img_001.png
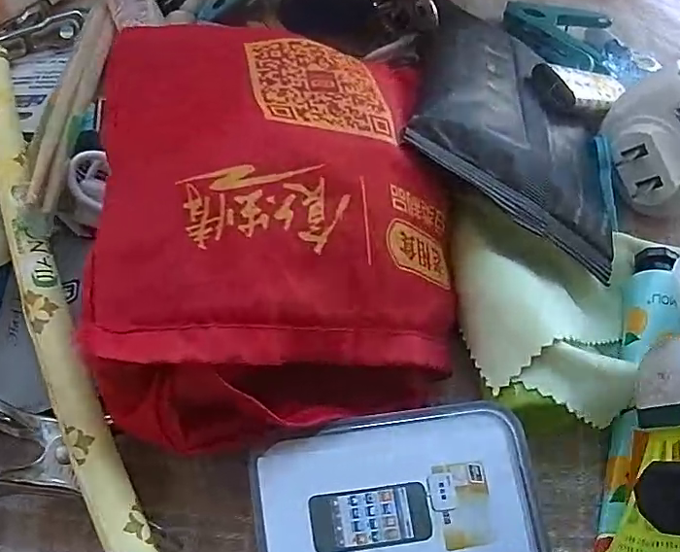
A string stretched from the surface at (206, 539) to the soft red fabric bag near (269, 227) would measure 8.0 cm.
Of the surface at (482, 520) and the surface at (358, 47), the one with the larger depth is the surface at (358, 47).
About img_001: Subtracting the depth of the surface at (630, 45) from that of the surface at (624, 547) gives -17.6 cm.
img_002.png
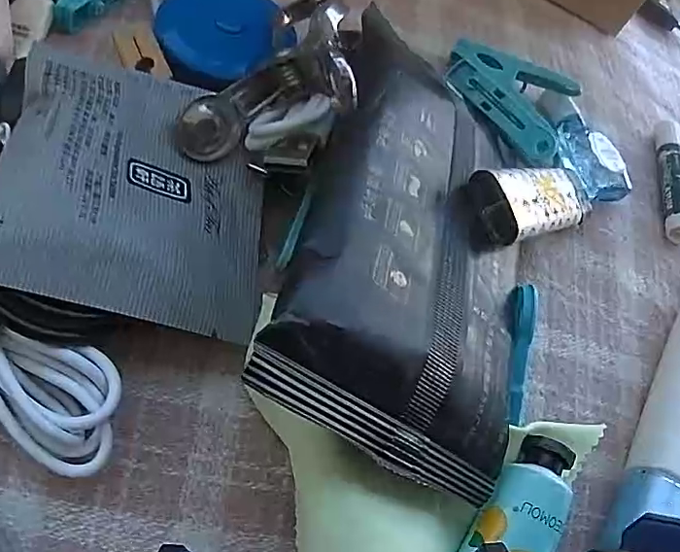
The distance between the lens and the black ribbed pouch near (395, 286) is 12.5 cm.
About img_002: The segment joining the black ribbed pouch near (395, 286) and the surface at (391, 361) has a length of 1.7 cm.
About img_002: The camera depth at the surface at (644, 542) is 13.4 cm.
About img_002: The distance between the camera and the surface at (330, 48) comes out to 15.8 cm.
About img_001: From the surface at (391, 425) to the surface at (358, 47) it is 13.5 cm.
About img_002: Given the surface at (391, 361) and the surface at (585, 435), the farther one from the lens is the surface at (585, 435).
